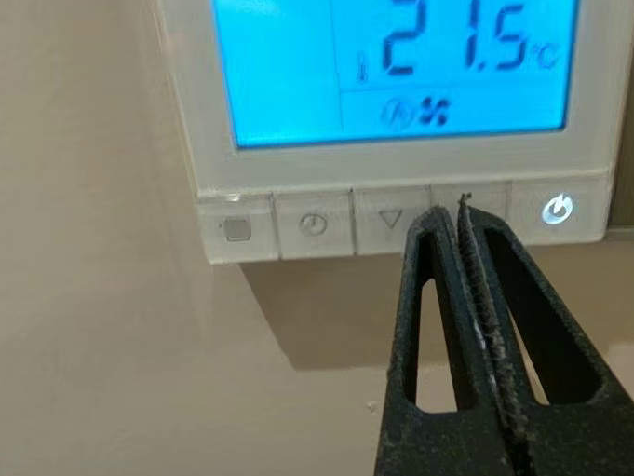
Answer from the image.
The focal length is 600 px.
<question>Which is closer: the white-framed control panel near (618, 64), point (135, 108)? Format: JSON</question>
<answer>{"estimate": "white-framed control panel near (618, 64)"}</answer>
<question>Which is closer: point (222, 116), point (222, 454)? Format: JSON</question>
<answer>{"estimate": "point (222, 116)"}</answer>
<question>Which is closer: point (598, 117), point (95, 222)? Format: JSON</question>
<answer>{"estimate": "point (598, 117)"}</answer>
